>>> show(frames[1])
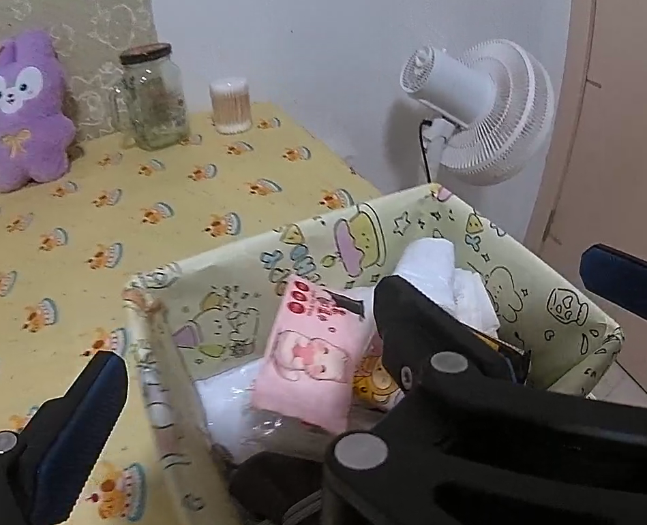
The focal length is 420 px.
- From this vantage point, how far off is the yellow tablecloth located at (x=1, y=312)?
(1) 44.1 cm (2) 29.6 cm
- 2
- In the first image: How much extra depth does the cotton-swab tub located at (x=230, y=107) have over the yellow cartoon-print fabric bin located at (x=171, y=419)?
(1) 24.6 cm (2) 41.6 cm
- 2
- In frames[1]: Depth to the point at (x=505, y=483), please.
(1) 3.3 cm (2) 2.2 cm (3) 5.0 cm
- 3
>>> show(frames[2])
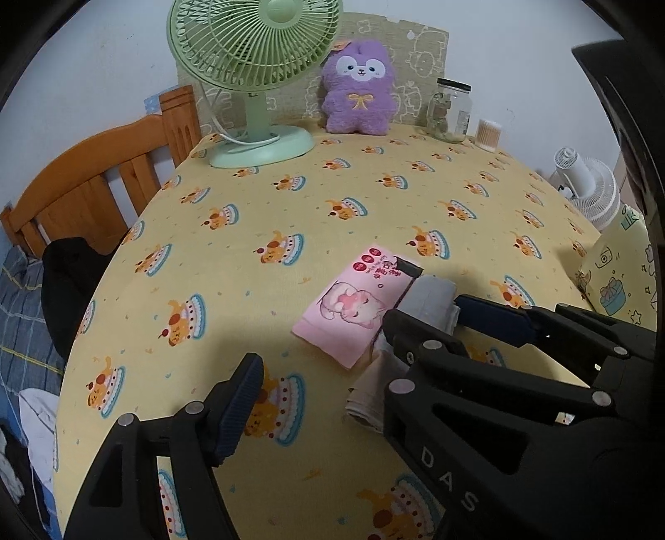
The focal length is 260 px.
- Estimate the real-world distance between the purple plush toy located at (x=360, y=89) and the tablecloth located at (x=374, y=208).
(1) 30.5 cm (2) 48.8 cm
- 1
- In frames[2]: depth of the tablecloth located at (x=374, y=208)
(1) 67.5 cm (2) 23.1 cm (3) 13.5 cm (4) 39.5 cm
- 2
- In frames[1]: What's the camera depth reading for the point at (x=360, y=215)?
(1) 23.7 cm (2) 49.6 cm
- 1
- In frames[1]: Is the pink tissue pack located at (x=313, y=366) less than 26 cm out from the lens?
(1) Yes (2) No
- 1
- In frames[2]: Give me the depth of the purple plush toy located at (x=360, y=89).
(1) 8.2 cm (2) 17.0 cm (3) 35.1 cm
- 3
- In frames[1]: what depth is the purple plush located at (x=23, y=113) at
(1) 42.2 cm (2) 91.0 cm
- 1
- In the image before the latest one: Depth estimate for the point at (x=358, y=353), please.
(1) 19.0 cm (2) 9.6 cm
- 1
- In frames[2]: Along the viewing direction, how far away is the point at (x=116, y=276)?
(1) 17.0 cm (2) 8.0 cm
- 1
